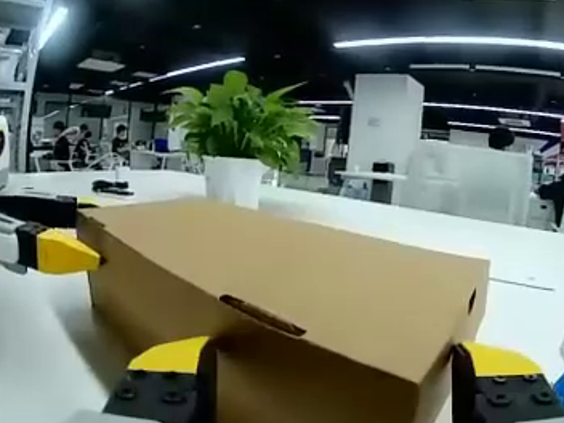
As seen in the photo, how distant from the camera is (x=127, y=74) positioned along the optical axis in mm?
5144

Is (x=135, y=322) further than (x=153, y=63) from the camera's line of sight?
No

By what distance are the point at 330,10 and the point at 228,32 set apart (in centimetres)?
154.8

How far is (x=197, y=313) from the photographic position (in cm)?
13.3

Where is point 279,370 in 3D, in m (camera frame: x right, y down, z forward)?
(-0.002, 0.054, 0.106)

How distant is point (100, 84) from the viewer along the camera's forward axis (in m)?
5.15

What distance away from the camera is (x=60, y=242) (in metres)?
0.19

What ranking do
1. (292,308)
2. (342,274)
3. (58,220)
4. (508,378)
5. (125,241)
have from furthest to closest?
(58,220)
(125,241)
(342,274)
(292,308)
(508,378)

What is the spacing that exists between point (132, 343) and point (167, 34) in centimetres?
488.4

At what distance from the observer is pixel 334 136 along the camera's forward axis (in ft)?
18.73

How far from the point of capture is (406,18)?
9.939ft

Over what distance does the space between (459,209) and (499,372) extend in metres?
1.09

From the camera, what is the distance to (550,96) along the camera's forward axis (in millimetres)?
3950

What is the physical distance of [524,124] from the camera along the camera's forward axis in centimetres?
431.2

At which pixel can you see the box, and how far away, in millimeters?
[297,318], 109 millimeters

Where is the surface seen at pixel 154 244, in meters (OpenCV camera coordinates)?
(-0.069, 0.018, 0.173)

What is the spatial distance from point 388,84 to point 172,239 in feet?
19.61

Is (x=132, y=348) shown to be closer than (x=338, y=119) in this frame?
Yes
